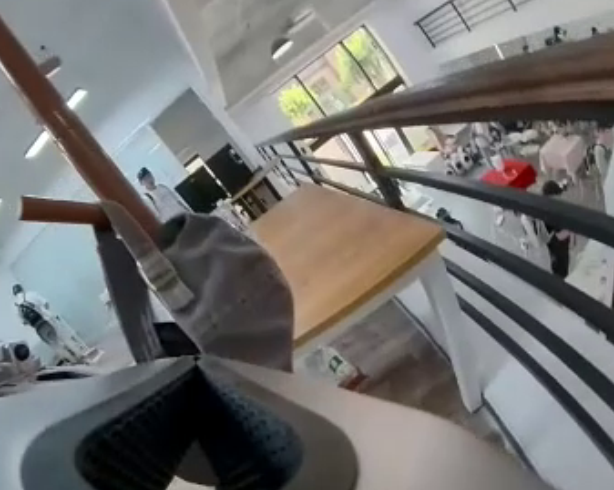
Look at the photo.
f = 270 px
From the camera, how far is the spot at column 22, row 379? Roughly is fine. about 14 centimetres
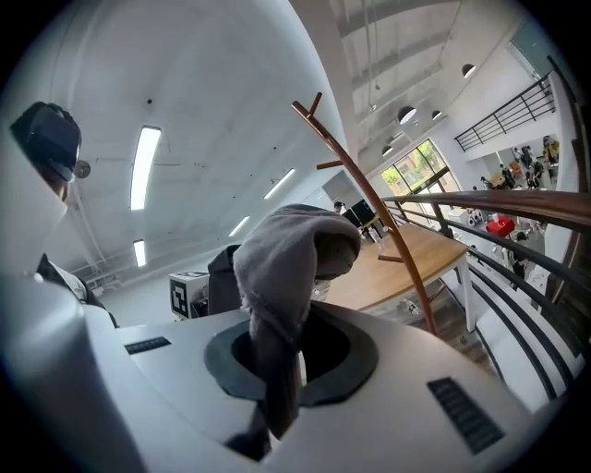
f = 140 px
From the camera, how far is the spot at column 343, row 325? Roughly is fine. about 7 centimetres
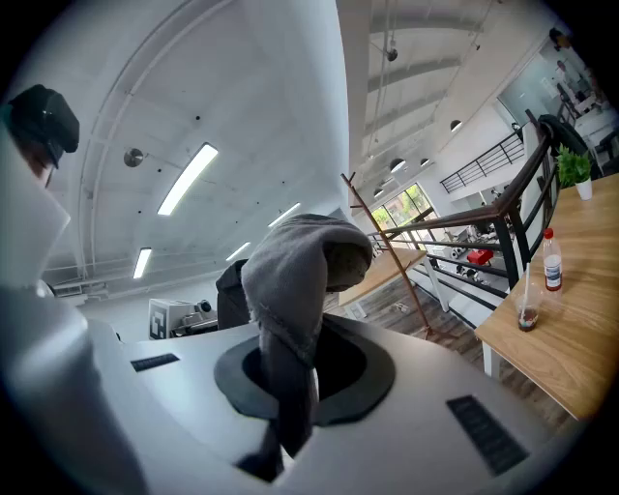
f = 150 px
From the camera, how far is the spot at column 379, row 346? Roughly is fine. about 6 centimetres
